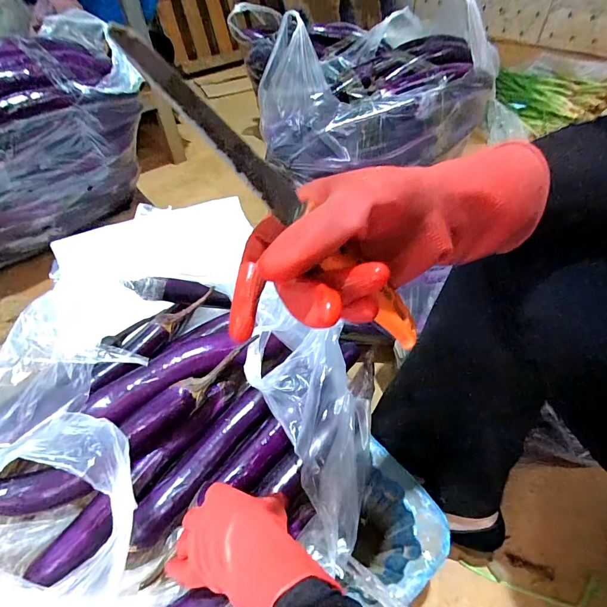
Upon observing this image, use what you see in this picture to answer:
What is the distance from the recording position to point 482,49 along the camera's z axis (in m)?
0.811

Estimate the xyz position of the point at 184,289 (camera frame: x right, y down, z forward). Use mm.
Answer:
(-189, -22, 565)

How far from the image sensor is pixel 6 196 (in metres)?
0.631

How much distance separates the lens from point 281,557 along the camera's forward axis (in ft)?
0.883

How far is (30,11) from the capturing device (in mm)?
941

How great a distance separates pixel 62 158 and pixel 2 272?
0.284 m

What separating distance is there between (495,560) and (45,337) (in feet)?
2.178

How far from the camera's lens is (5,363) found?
0.397 meters

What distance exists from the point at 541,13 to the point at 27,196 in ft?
8.167

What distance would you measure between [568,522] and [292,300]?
0.592m

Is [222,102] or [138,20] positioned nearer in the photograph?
[138,20]

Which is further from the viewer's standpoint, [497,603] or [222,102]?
[222,102]

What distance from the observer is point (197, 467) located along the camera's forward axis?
1.487 feet

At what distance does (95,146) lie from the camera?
68.0cm

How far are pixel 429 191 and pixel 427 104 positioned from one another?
2.402 ft

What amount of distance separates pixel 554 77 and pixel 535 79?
0.069 metres

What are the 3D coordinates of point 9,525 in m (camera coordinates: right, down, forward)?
(-0.334, 0.252, 0.404)

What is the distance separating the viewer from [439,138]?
846 millimetres

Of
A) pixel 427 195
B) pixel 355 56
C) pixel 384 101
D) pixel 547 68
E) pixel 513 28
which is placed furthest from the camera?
pixel 513 28

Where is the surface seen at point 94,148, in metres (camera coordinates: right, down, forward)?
(-0.401, -0.298, 0.681)

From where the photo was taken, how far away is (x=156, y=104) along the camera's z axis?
1.085 metres

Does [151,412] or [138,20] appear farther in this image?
[138,20]

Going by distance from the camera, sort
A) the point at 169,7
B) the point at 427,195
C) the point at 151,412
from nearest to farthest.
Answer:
the point at 427,195 < the point at 151,412 < the point at 169,7
